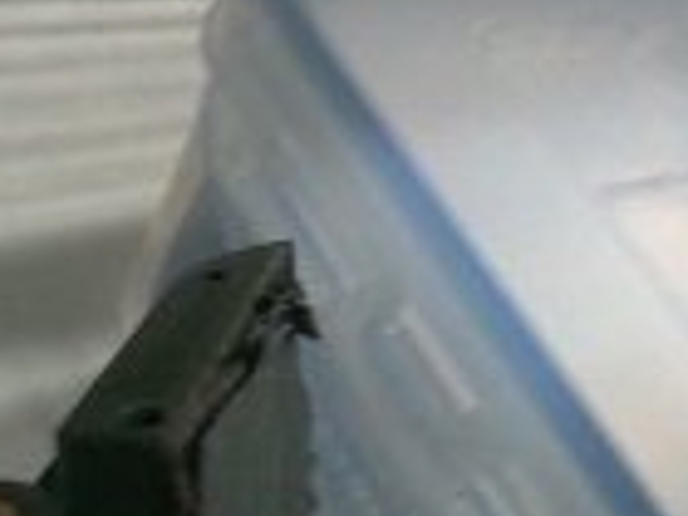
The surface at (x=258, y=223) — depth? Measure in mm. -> 126
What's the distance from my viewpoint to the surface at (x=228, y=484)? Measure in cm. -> 7.5
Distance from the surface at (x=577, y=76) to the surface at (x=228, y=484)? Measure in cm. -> 9.0
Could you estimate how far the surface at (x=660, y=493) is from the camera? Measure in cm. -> 10.4
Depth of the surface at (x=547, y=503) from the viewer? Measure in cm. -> 10.4
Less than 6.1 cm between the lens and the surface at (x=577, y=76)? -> no
